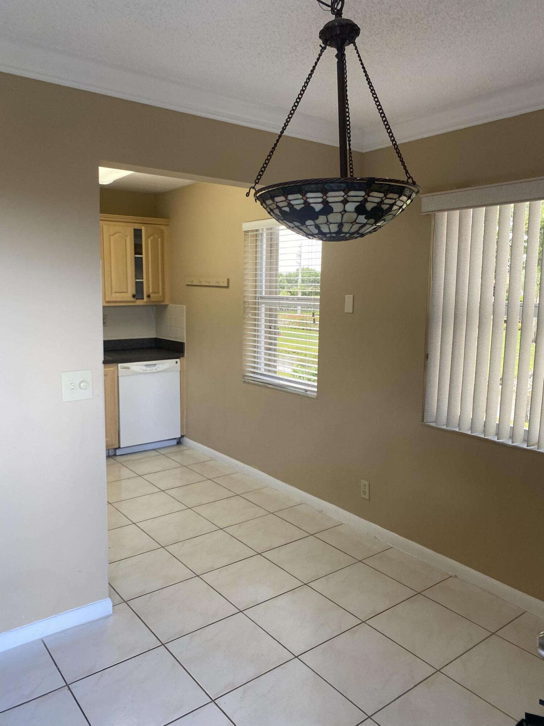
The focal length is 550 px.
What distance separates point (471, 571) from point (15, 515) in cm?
228

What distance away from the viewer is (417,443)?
3.15 meters

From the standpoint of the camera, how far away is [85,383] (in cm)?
249

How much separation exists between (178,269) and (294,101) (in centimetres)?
263

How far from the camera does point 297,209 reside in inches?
47.3

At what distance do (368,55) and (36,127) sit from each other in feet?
4.53

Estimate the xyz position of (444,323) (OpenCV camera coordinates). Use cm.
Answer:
(92, -21, 294)

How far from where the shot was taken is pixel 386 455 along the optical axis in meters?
3.34

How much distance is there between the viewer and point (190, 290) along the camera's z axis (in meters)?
5.08

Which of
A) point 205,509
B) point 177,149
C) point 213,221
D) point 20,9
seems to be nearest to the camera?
point 20,9

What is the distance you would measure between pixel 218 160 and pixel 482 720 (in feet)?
8.79

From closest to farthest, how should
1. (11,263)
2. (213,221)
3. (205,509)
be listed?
(11,263)
(205,509)
(213,221)

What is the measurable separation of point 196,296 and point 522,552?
3369 mm

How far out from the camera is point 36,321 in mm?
2330

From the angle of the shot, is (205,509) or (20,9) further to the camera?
(205,509)

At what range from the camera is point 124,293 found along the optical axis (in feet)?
16.9

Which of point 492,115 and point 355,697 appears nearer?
point 355,697

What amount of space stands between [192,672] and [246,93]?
2628 millimetres

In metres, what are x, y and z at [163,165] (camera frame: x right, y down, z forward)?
(-0.52, -0.94, 2.62)

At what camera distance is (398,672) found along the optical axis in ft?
7.38

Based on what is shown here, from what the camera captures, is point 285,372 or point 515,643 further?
point 285,372

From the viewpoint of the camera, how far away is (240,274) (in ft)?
14.5

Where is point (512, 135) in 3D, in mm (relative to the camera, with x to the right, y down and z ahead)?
(1139, -1077, 2602)
